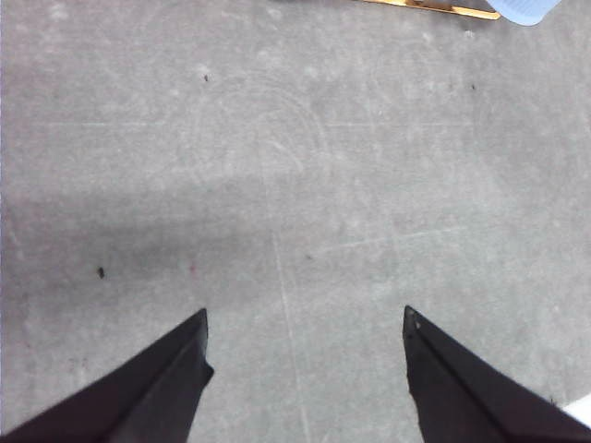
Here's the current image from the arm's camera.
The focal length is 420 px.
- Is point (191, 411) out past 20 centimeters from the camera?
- No.
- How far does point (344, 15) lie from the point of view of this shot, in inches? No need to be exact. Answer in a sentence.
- Relative to the camera, point (344, 15) sits at a depth of 12 inches.
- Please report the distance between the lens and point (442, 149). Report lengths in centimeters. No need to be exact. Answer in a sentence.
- Point (442, 149) sits 32 centimeters from the camera.
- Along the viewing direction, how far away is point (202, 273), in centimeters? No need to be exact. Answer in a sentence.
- Measured from the camera, point (202, 273) is 23 centimeters away.
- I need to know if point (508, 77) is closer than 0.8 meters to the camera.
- Yes.
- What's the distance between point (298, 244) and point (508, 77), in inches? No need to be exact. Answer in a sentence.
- The vector from point (298, 244) to point (508, 77) has a length of 10 inches.
